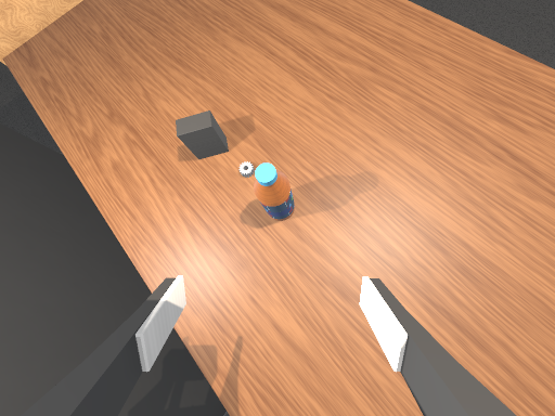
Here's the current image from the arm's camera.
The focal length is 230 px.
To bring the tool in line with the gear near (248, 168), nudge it left.
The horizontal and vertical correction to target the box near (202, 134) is 14.4 centimetres to the left and 6.5 centimetres up.
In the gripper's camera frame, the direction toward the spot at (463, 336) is down.
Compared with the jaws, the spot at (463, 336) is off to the right.
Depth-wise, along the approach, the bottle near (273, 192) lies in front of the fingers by 26.5 centimetres.
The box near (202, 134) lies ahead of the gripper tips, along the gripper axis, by 41.0 centimetres.
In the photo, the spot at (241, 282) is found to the left of the gripper.
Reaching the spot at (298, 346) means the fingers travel 3.9 centimetres to the right, 28.1 centimetres down and 24.4 centimetres forward.
